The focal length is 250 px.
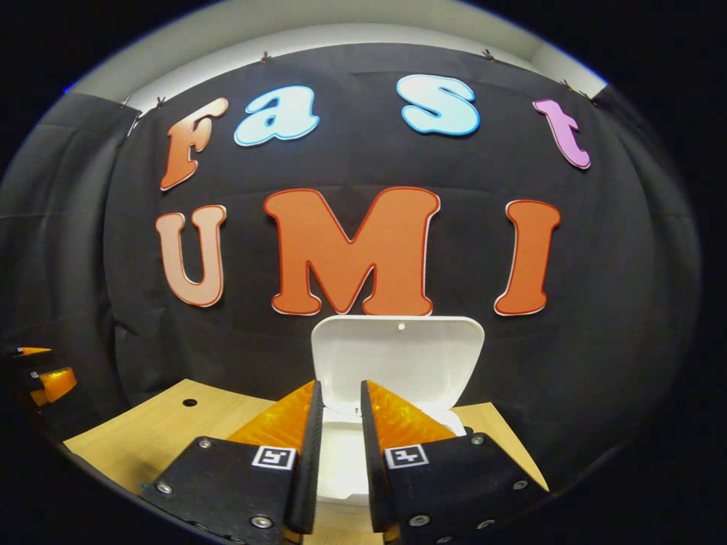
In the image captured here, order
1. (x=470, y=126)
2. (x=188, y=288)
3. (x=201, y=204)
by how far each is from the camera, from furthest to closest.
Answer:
(x=188, y=288), (x=201, y=204), (x=470, y=126)

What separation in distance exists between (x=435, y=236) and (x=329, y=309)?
0.27 meters

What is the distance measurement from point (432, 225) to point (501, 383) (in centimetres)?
49.8

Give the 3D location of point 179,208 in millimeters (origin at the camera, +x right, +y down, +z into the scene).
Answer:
(-495, -207, 497)

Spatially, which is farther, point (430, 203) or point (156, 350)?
point (156, 350)

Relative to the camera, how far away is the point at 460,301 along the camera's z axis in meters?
0.45

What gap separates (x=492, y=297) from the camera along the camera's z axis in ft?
1.46

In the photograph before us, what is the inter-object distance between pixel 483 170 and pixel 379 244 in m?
0.27

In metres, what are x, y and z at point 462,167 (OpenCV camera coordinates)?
(0.194, -0.226, 0.396)

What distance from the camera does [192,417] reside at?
1.434 ft

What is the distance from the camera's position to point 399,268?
444 millimetres

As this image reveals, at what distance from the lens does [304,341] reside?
516 millimetres

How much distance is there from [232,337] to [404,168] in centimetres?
61.0

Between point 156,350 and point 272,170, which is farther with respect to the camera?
point 156,350

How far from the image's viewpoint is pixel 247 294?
1.677ft

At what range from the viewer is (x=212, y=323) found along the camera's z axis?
1.812 feet

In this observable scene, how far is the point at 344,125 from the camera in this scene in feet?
1.33

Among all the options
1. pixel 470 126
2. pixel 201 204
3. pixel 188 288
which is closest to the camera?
pixel 470 126

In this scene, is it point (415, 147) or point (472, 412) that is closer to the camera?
point (415, 147)

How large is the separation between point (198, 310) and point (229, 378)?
0.870 ft

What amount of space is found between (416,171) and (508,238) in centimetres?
23.1

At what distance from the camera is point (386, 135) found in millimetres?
401

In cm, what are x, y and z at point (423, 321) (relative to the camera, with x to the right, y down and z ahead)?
(6.2, 5.6, 23.9)
